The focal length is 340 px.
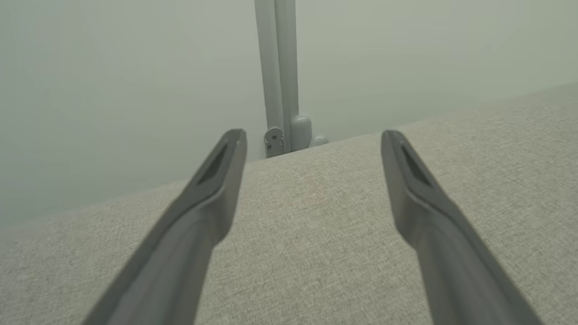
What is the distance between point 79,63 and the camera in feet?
1.523

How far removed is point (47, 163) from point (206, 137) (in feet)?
0.783

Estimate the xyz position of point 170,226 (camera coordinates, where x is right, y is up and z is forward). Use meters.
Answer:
(-0.026, -0.014, 0.078)

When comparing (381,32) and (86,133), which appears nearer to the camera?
(86,133)

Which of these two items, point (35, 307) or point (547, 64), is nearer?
point (35, 307)

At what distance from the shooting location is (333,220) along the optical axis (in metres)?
0.243

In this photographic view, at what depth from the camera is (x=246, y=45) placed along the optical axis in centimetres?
52.9

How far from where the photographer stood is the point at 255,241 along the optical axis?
9.21 inches

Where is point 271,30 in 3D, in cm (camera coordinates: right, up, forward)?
(-2.7, 21.5, 53.5)

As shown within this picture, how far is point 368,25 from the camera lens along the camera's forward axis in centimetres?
58.8

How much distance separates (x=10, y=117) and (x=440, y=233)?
585 mm

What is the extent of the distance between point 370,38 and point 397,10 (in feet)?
0.232

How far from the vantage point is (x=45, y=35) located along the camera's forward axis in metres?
0.433

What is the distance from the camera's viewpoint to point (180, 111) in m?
0.551

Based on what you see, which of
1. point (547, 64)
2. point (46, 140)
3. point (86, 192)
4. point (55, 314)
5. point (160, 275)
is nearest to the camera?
point (160, 275)

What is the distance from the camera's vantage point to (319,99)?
643mm

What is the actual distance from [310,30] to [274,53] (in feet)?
0.243
